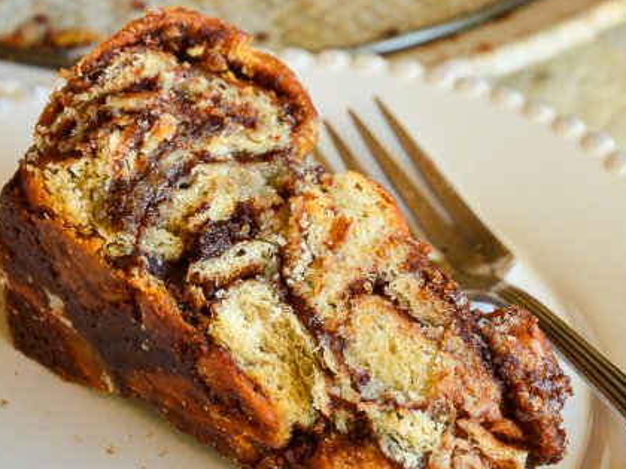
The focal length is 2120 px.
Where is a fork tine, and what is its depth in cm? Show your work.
Position in the image: (447, 192)
Endpoints: (376, 99), (508, 259)
Apparent span = sqrt((508 - 376)^2 + (259 - 99)^2) = 207 px
Real span ≈ 4.3 cm
Depth = focal length * real span / apparent span = 2120 * 4.3 / 207 = 44.0 cm
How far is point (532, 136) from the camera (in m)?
0.456
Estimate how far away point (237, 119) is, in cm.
39.9
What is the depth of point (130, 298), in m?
0.374
